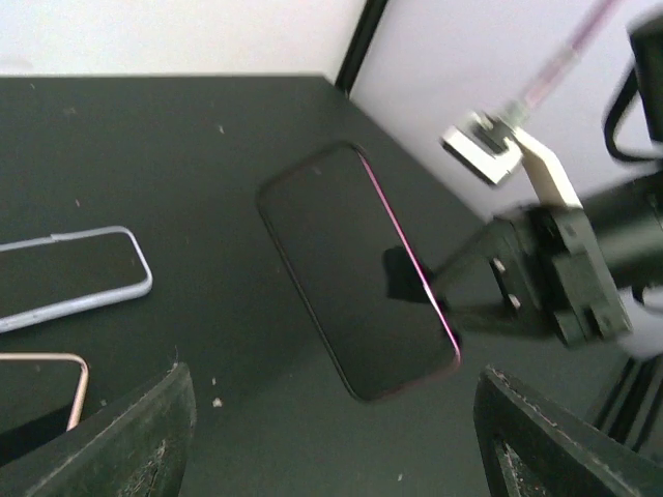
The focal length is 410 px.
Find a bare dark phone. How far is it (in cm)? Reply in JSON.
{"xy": [327, 212], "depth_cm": 24.2}
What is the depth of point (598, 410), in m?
0.460
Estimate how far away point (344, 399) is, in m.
0.359
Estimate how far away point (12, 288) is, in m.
0.311
